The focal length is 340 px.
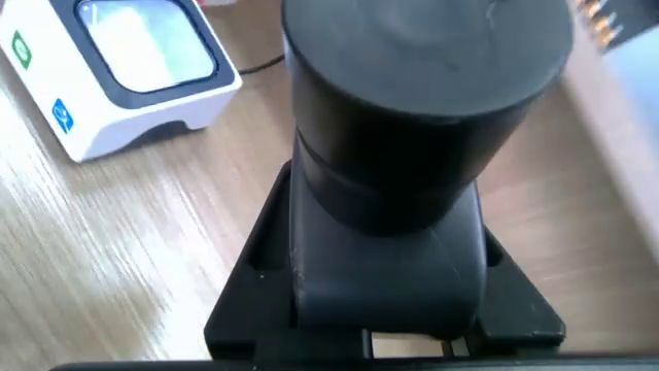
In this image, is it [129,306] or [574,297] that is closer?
[129,306]

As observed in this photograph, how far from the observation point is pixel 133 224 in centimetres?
22.8

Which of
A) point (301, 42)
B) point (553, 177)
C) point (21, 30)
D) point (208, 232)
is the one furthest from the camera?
point (553, 177)

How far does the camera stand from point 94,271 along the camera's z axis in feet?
0.67

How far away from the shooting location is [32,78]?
20.2cm

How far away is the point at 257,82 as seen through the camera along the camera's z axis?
36.4 cm

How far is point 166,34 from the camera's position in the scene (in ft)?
0.75

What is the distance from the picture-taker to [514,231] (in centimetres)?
48.1

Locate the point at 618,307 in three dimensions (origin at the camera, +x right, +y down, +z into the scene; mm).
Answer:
(387, 164, 446)

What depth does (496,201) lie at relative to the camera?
480 millimetres

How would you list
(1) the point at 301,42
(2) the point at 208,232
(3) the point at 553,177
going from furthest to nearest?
(3) the point at 553,177 > (2) the point at 208,232 > (1) the point at 301,42

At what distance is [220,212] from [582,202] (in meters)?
0.43

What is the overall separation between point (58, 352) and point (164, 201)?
0.11 metres

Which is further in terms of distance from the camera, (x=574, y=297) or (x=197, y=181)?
(x=574, y=297)

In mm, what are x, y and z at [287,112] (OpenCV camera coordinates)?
(-46, -82, 380)

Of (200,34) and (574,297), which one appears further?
(574,297)

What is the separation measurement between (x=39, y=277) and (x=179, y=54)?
0.522 feet

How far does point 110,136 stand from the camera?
0.20 metres

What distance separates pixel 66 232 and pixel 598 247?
0.56m

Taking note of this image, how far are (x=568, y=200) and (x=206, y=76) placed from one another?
450mm

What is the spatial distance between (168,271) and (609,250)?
1.671 ft

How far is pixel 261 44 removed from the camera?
15.43 inches

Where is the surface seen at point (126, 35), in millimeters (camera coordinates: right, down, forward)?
(-127, -94, 209)
